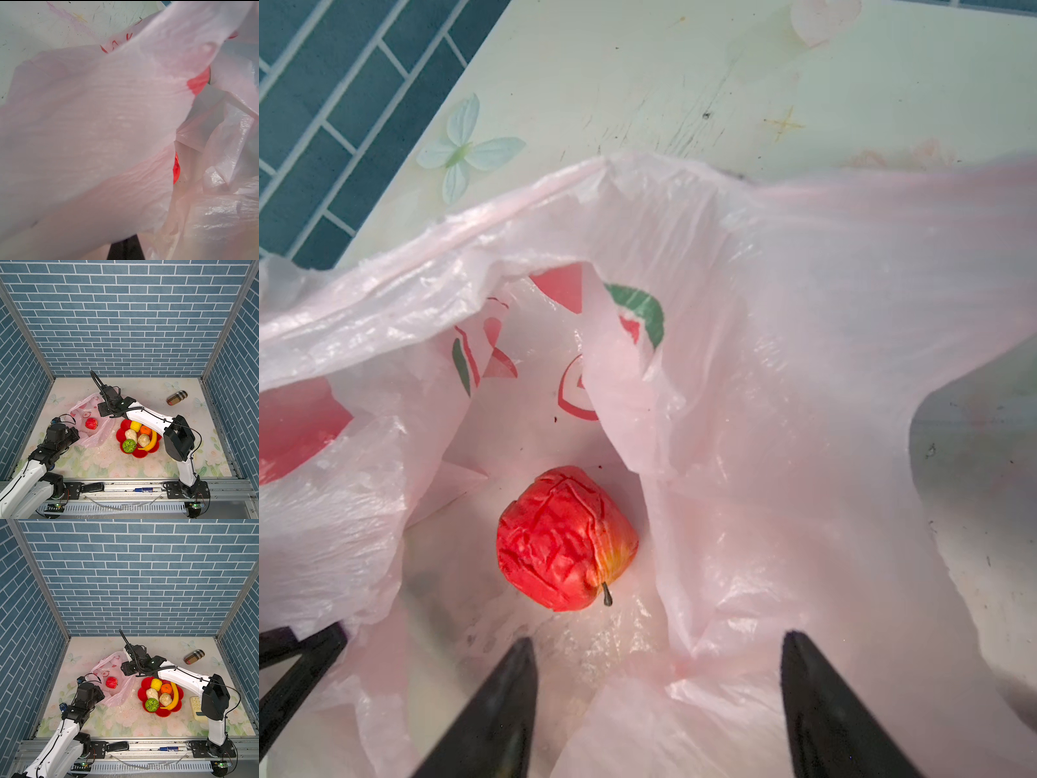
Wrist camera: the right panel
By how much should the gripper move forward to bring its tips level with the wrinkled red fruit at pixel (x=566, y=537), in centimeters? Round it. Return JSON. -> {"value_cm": 11}
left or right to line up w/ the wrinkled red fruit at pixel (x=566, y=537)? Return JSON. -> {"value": "left"}
